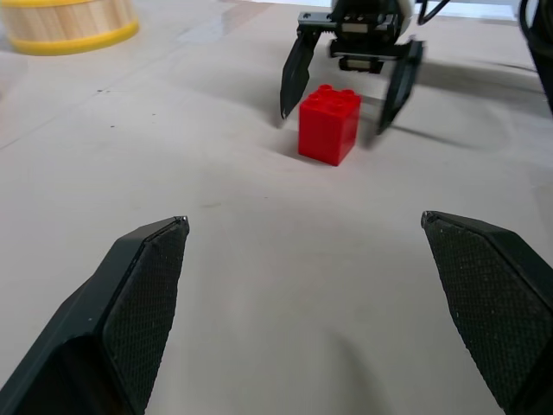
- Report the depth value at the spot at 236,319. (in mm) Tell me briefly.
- The spot at 236,319 has a depth from the camera of 145 millimeters.
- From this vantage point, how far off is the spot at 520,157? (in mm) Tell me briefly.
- The camera is separated from the spot at 520,157 by 227 millimeters.
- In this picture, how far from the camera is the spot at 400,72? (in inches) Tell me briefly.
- The spot at 400,72 is at a depth of 9.0 inches.
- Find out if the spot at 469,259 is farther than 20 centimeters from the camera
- no
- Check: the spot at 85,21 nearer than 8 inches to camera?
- no
